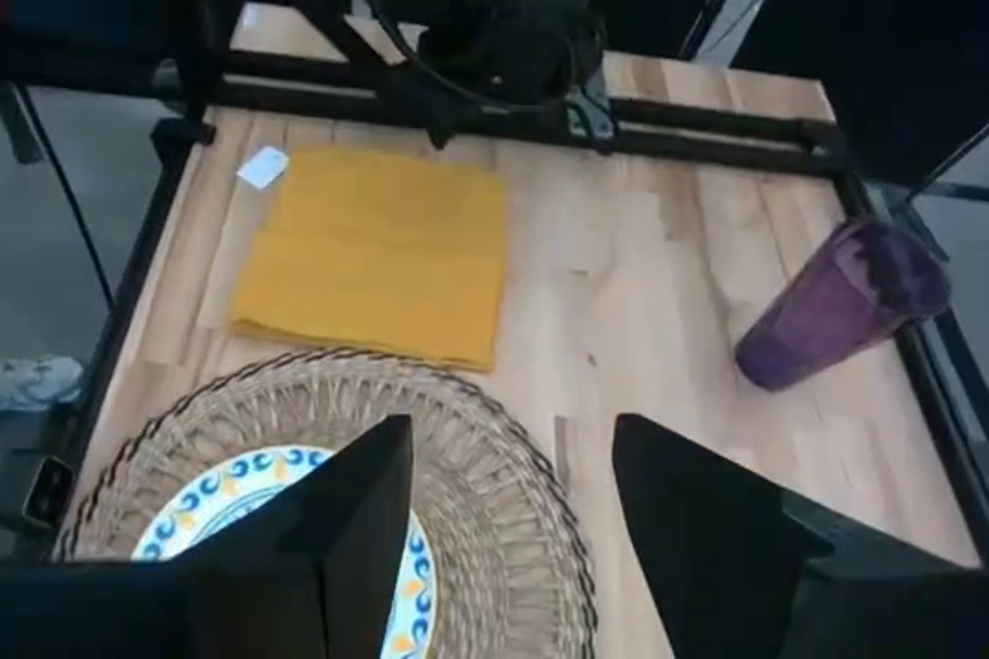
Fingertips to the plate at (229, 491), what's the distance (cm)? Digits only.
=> 37.0
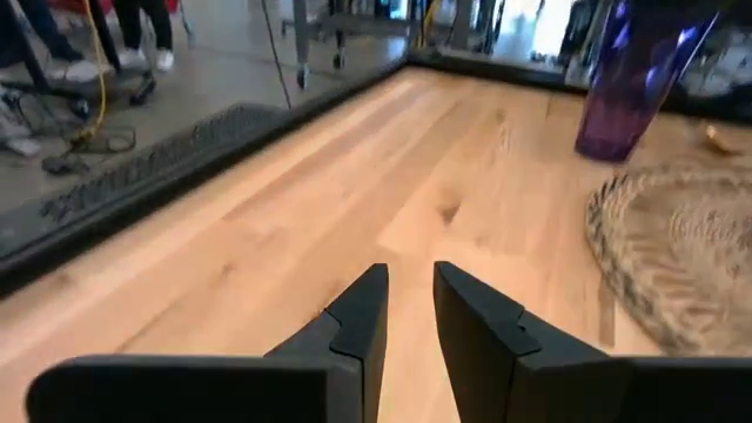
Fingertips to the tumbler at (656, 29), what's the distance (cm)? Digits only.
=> 40.2
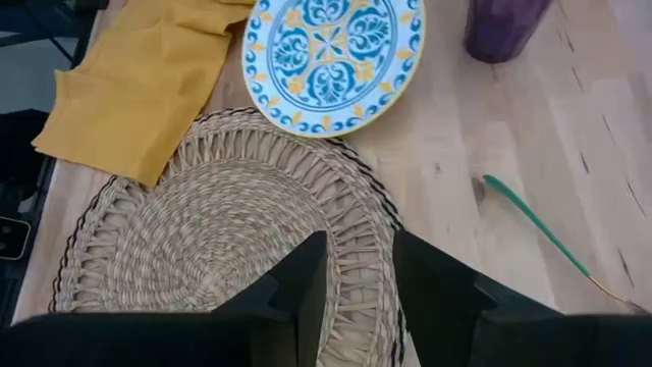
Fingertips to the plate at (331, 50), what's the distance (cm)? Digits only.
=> 27.5
